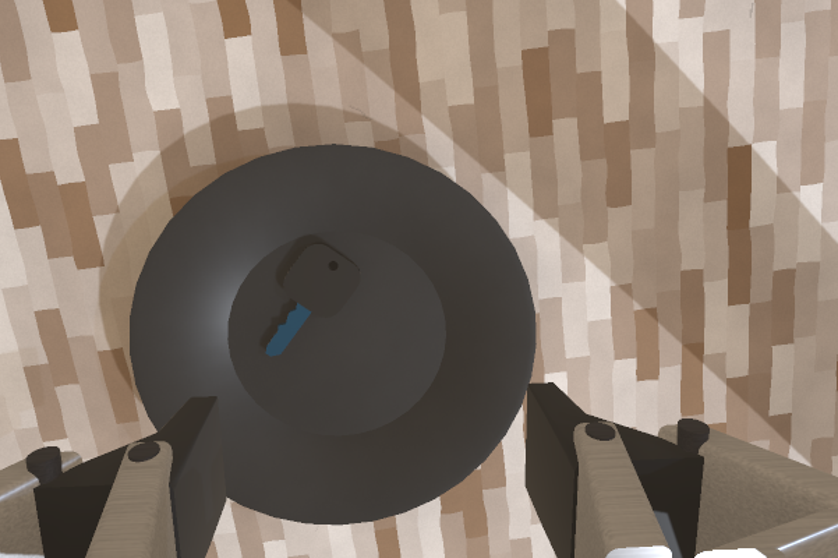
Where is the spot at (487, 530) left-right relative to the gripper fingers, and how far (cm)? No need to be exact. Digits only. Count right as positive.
5
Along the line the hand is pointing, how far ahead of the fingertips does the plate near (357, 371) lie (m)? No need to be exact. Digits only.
0.12
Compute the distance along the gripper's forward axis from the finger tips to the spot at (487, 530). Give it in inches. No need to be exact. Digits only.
5
